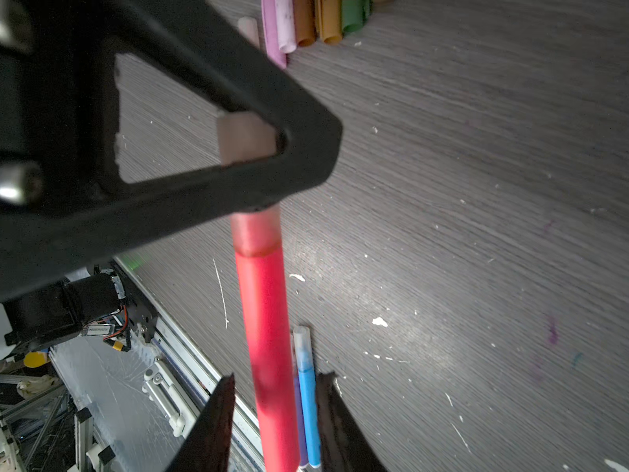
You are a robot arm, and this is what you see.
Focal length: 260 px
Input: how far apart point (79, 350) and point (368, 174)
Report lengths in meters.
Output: Measured point to point, point (79, 350) and point (368, 174) are 0.745 m apart.
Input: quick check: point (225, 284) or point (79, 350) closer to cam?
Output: The nearer to the camera, of point (225, 284) and point (79, 350), is point (225, 284).
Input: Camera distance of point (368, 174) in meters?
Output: The estimated depth of point (368, 174) from the camera is 0.196 m.
